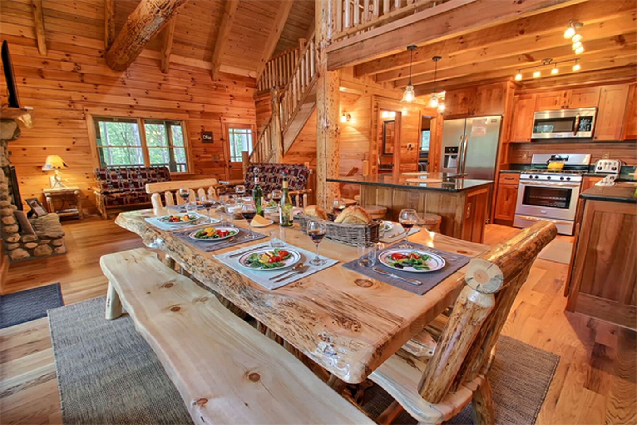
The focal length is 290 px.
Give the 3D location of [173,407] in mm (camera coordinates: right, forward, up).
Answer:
(-721, 1434, -972)

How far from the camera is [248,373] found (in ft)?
3.23

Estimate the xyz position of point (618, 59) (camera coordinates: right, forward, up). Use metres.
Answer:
(3.94, 3.79, 2.02)

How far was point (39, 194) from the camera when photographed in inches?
200

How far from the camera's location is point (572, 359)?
1.74 m

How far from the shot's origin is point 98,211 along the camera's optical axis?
5.57 metres

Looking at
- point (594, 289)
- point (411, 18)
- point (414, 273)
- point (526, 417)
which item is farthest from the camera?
point (411, 18)

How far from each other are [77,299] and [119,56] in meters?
4.53

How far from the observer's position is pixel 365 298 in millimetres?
923

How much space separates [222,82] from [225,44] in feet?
2.86

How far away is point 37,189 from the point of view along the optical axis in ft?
16.6

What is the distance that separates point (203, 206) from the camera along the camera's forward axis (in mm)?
2098

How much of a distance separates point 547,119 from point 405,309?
5.14 m

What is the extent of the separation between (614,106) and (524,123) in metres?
1.01

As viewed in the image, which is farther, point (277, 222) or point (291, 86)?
point (291, 86)

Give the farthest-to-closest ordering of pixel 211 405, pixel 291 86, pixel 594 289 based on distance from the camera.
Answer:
pixel 291 86 > pixel 594 289 > pixel 211 405

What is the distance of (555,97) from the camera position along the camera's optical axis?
4367 millimetres

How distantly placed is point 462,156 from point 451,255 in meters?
1.99

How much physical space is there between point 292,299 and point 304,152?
5.06m

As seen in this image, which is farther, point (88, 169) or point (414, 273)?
point (88, 169)

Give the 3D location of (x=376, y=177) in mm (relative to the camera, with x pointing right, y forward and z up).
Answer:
(671, 3322, 406)

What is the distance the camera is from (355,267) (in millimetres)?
1148

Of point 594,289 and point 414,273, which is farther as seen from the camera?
point 594,289
